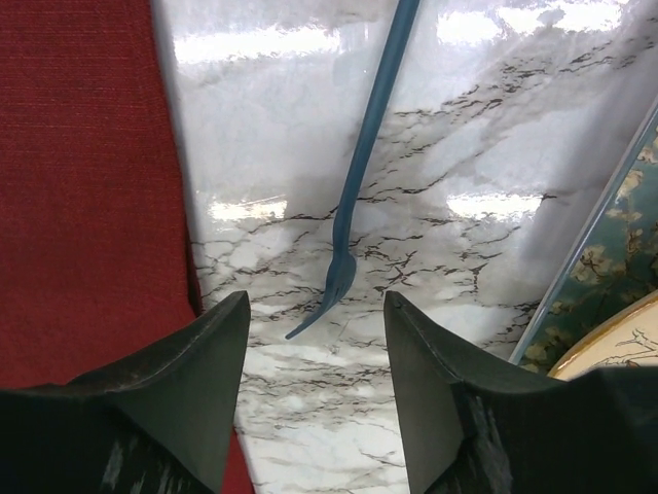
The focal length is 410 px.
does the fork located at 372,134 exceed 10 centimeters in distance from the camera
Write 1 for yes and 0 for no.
1
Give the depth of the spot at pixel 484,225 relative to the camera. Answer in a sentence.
Relative to the camera, the spot at pixel 484,225 sits at a depth of 16.2 centimeters.
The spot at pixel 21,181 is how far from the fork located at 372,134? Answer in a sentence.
A string stretched from the fork located at 372,134 to the spot at pixel 21,181 would measure 15.8 centimeters.
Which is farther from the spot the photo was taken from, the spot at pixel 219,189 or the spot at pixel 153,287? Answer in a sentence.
Of the spot at pixel 219,189 and the spot at pixel 153,287, the one with the larger depth is the spot at pixel 153,287.
